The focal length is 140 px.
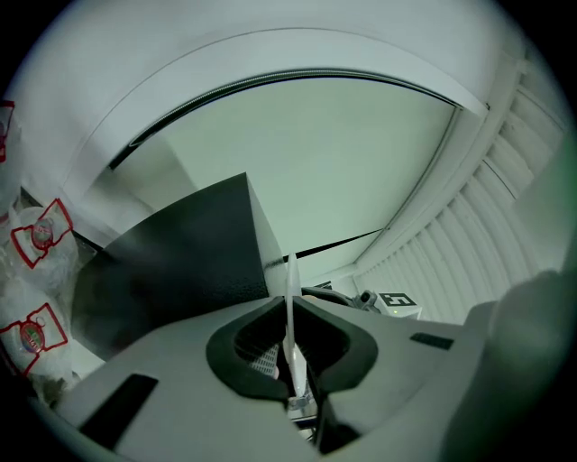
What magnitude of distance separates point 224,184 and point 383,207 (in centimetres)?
157.0

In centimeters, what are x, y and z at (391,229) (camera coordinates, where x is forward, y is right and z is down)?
(176.4, 156.7, -3.5)

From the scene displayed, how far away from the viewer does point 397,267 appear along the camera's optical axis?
2.14 metres

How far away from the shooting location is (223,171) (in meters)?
0.53

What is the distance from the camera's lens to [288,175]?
2.259ft

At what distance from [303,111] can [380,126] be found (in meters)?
0.44

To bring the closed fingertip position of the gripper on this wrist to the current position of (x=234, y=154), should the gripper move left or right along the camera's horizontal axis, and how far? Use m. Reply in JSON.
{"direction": "left", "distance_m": 0.222}

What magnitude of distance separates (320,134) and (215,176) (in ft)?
1.64

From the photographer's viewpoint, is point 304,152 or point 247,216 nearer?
point 247,216

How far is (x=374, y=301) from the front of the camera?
197 mm

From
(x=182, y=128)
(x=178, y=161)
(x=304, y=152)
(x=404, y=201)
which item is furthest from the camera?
(x=404, y=201)

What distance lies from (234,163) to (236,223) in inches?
17.79

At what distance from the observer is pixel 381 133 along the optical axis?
564 millimetres

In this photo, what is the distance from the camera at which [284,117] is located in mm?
432

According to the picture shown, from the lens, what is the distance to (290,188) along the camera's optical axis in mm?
769

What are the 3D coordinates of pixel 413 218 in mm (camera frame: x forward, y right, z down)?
(1317, 1538, -161)

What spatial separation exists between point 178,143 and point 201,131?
0.10 m

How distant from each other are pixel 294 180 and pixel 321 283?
120.33 inches

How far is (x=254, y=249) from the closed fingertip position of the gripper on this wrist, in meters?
0.09

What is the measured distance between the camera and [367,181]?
0.89 meters

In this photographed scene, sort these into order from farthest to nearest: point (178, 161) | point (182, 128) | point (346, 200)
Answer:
1. point (346, 200)
2. point (178, 161)
3. point (182, 128)

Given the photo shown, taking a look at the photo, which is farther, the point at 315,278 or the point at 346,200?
the point at 315,278

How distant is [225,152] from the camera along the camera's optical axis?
0.47 metres

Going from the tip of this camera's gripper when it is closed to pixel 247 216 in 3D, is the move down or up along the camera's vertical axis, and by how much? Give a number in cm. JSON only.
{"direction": "up", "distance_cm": 7.8}

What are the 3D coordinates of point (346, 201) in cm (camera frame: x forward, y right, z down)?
(103.5, 47.6, -24.4)

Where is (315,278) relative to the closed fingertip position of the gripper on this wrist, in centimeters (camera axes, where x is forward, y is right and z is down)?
(315.9, 67.9, 110.7)

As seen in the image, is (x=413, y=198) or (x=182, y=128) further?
(x=413, y=198)
